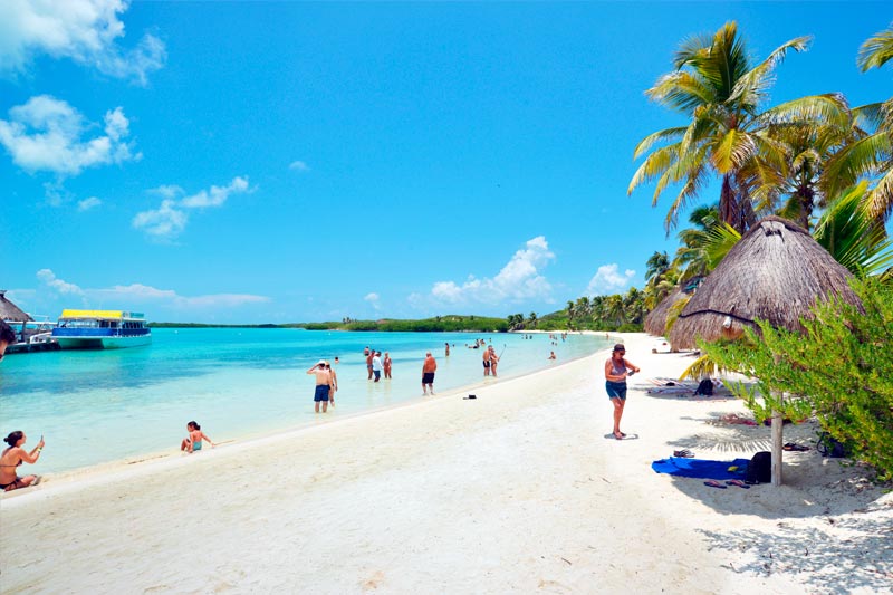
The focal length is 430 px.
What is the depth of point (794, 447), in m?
5.879
